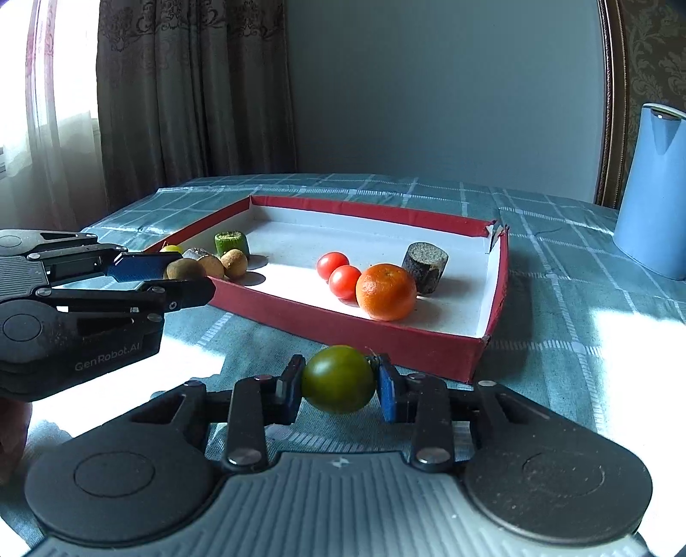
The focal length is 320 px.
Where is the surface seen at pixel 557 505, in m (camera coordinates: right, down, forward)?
(0.037, 0.038, 0.036)

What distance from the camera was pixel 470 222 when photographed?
0.31 metres

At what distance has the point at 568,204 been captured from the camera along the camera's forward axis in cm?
49.4

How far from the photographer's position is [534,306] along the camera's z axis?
0.758 ft

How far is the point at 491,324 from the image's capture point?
170 millimetres

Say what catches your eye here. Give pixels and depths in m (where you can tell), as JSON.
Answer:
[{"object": "green tomato", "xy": [338, 379], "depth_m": 0.113}, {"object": "tray", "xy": [343, 319], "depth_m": 0.189}, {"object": "yellow fruit", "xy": [171, 248]}]

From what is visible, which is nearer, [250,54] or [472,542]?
[472,542]

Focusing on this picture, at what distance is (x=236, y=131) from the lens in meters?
1.14

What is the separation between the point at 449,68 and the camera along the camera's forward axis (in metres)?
0.86

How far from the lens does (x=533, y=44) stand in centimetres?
64.9

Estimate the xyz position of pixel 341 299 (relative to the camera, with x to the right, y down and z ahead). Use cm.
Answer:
(0.2, 1.0, 25.7)

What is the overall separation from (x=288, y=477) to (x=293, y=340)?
0.17 meters

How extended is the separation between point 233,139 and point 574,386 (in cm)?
118.1

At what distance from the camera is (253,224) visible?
16.22 inches

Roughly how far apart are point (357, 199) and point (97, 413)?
1.429 feet

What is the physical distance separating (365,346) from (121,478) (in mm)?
163

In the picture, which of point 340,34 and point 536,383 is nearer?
point 536,383

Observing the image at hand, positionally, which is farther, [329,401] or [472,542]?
[329,401]
